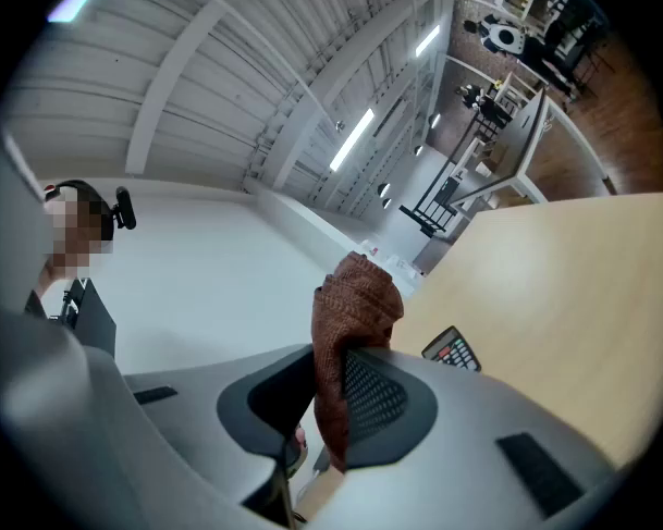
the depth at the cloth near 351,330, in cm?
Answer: approx. 9.1 centimeters
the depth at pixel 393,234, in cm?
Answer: approx. 443.3 centimeters
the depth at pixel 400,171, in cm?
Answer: approx. 397.1 centimeters
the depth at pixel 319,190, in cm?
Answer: approx. 357.8 centimeters
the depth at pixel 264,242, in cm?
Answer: approx. 136.4 centimeters
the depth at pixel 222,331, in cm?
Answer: approx. 56.6 centimeters
